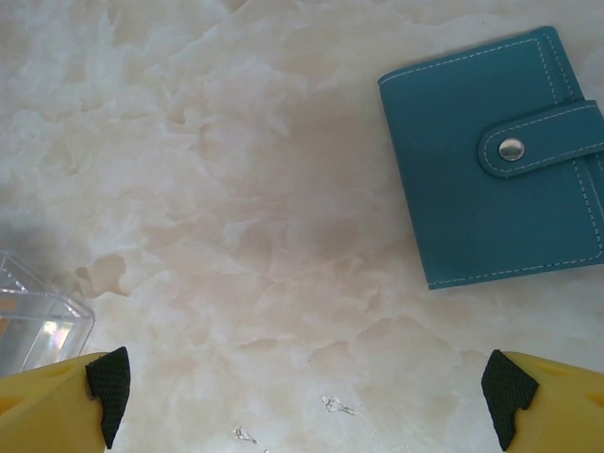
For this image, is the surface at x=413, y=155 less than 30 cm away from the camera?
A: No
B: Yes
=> B: Yes
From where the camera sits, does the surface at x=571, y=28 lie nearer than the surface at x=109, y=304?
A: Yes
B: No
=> A: Yes
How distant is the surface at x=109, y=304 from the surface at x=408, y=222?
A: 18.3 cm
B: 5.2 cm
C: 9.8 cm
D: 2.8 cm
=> A: 18.3 cm
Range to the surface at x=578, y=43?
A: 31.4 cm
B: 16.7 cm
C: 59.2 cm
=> B: 16.7 cm
